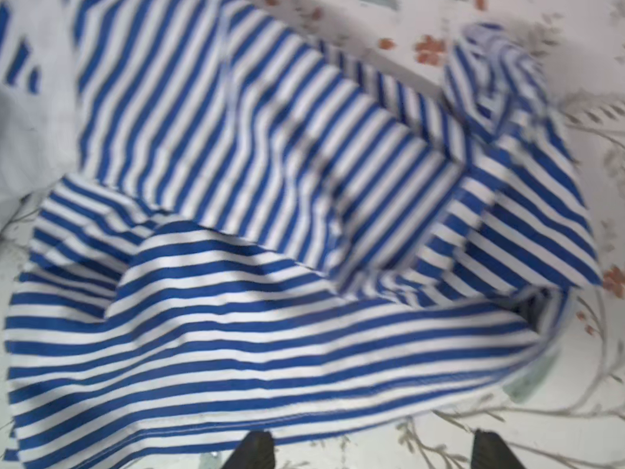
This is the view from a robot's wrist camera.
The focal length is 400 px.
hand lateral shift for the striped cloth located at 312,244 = left by 2.7 cm
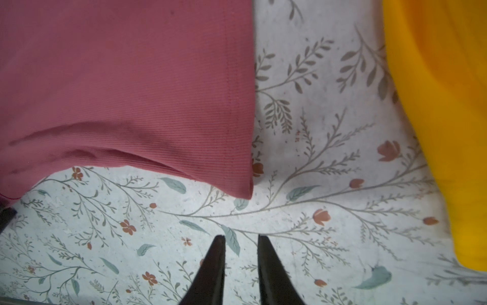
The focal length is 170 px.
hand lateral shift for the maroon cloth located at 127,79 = left by 7.8 cm
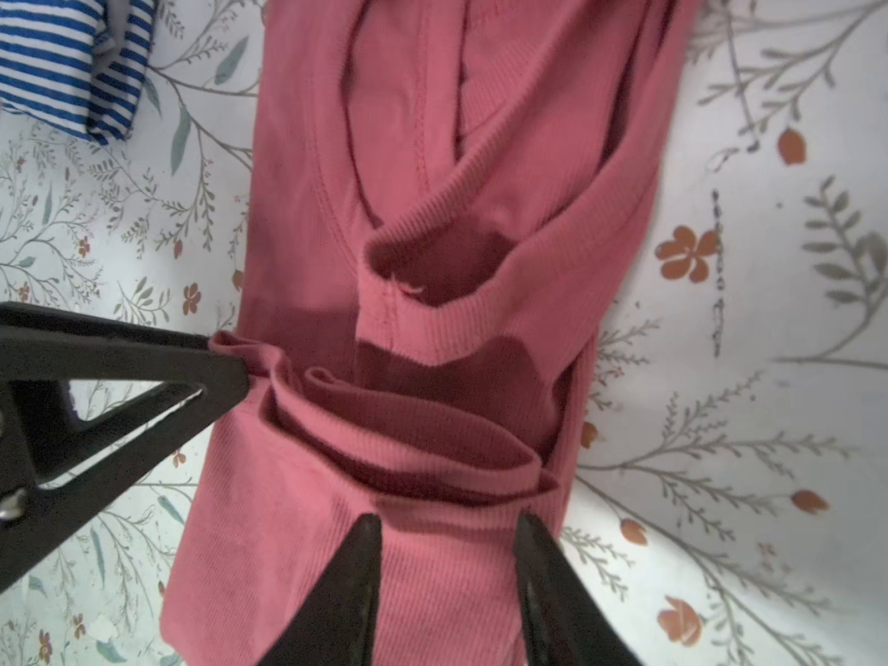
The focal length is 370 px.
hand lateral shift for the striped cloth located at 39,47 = left by 25.7 cm
